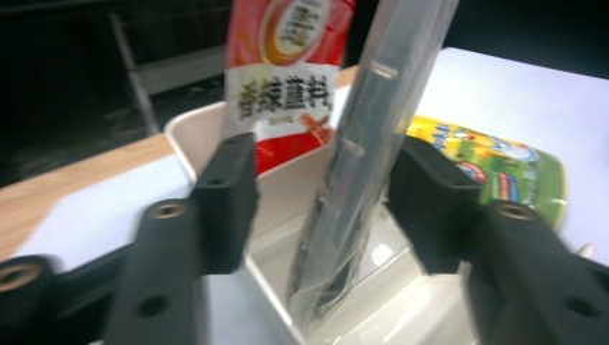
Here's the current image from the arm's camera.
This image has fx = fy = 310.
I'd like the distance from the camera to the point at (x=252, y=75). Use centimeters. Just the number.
20.2
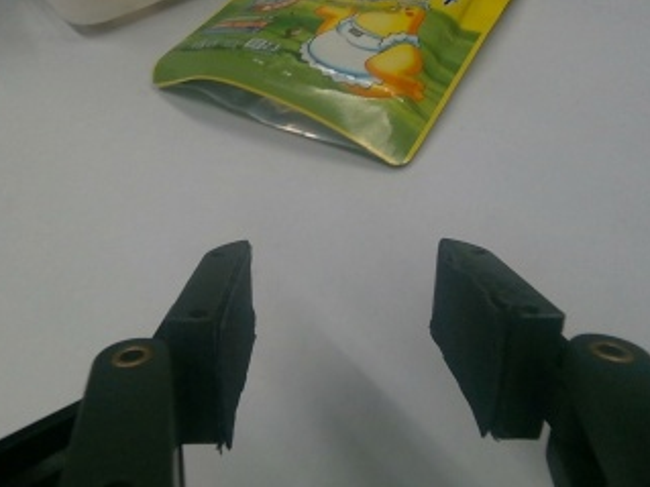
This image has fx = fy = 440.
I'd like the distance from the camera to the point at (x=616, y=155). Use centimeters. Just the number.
18.5
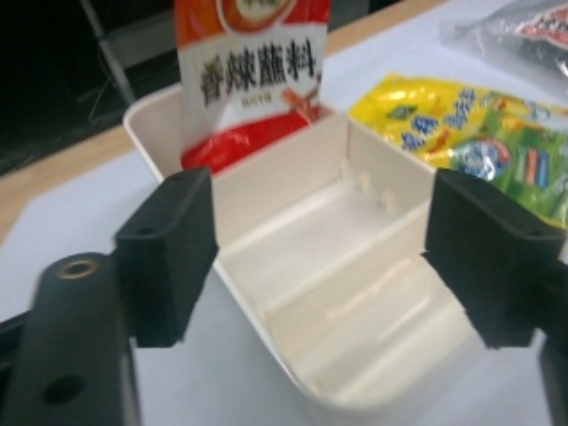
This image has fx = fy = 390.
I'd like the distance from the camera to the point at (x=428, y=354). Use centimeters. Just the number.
20.7
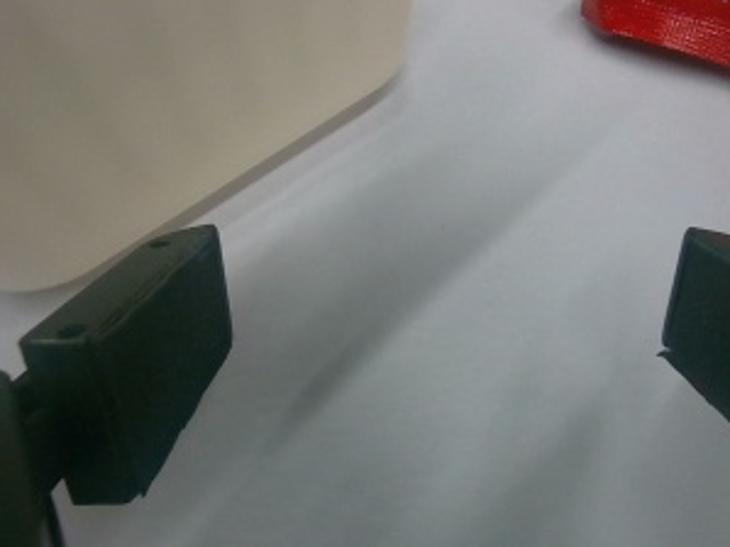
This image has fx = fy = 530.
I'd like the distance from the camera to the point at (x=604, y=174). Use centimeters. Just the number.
14.0
